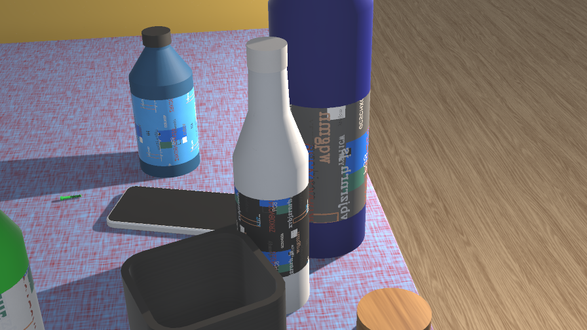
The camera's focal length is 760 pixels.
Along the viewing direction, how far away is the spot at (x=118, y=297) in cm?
The camera is 66.8 cm from the spot at (x=118, y=297).
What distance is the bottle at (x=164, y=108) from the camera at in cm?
Roughly 80.5 cm from the viewpoint.
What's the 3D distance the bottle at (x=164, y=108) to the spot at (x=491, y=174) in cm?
Somewhere around 157.4 cm.
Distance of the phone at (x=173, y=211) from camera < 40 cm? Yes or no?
No
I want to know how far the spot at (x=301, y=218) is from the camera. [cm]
Its depth is about 60.9 cm.
